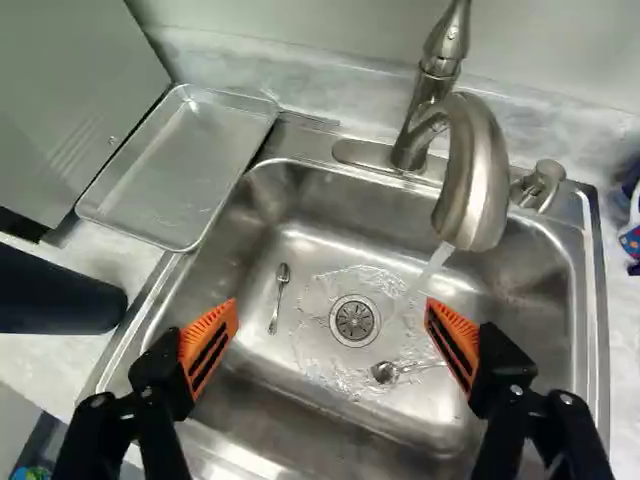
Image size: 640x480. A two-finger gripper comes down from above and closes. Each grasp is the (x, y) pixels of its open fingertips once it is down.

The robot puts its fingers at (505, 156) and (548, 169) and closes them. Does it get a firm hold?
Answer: No

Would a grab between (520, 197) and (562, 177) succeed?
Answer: Yes

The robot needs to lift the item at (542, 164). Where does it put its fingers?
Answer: [[514, 178], [559, 194]]

